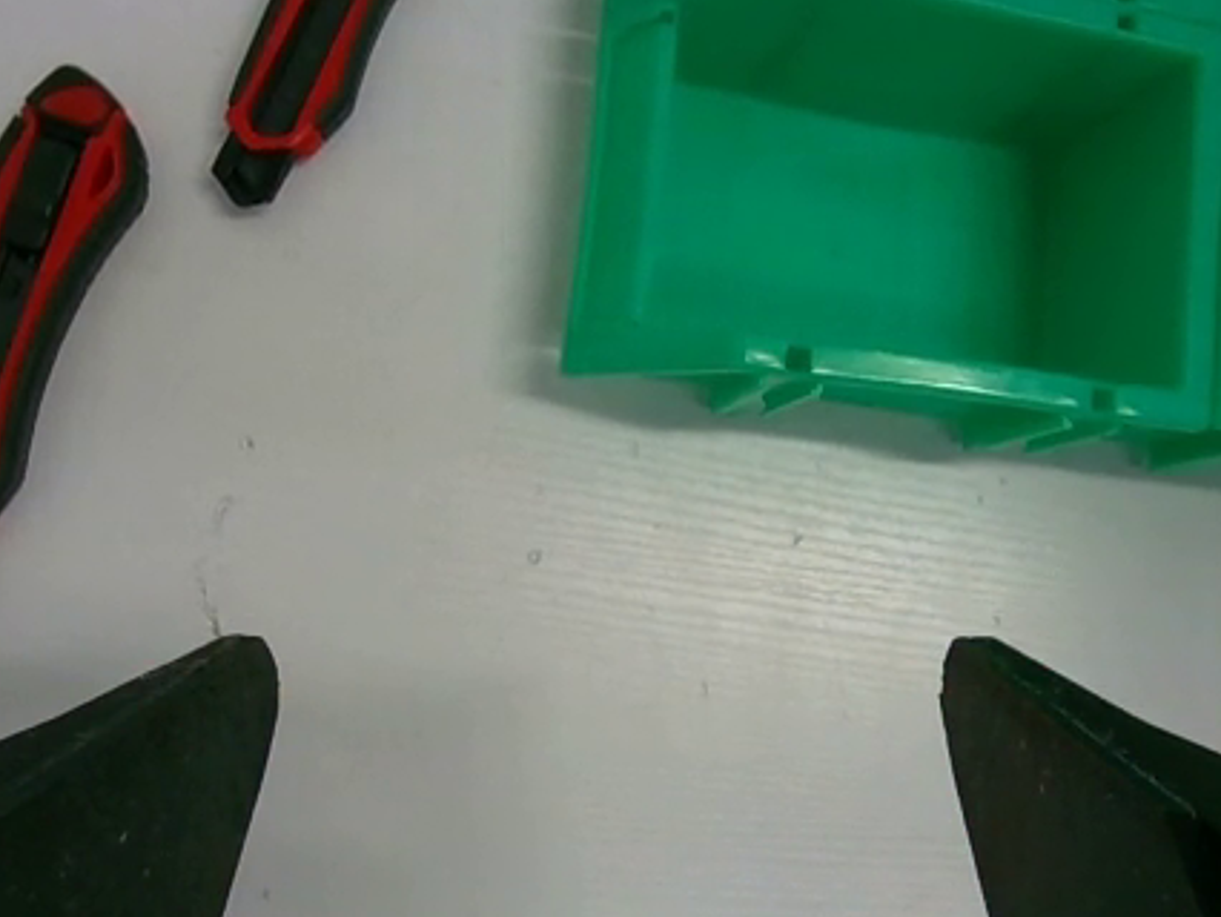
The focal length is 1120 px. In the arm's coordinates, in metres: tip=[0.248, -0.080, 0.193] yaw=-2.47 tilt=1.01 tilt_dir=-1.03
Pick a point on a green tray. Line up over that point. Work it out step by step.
Green tray: at (932, 161)
Where the gripper would land: (502, 661)
Offset right in the picture ≈ 0.145 m
Offset up in the picture ≈ 0.168 m
Picture right, in the arm's axes = (cos(yaw), sin(yaw)) = (cos(-2.47), sin(-2.47)) = (-0.783, -0.622)
Picture up, in the arm's axes = (-sin(yaw), cos(yaw)) = (0.622, -0.783)
Move = offset right · picture right + offset up · picture up = 0.145 · (-0.783, -0.622) + 0.168 · (0.622, -0.783) = (-0.009, -0.222) m
Target = tip + move = (0.248, -0.080) + (-0.009, -0.222) = (0.239, -0.302) m
Distance to move = √((-0.009)² + (-0.222)²) = 0.222 m
Lined up to begin with (within 0.02 m)? 0.222 ≥ 0.02, so no
